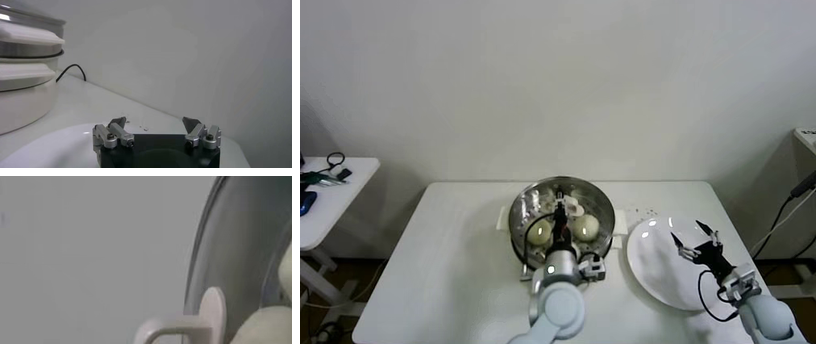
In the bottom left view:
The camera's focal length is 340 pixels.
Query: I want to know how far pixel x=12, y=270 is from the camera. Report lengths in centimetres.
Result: Roughly 50.9 centimetres from the viewpoint.
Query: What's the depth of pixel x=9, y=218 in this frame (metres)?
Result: 0.509 metres from the camera.
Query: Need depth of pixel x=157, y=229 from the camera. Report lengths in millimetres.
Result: Somewhere near 529 millimetres.
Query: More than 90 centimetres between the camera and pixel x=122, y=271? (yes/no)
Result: No.
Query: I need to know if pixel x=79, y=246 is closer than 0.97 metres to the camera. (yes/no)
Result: Yes.
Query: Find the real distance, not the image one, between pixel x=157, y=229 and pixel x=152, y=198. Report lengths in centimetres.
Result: That's roughly 4.6 centimetres.
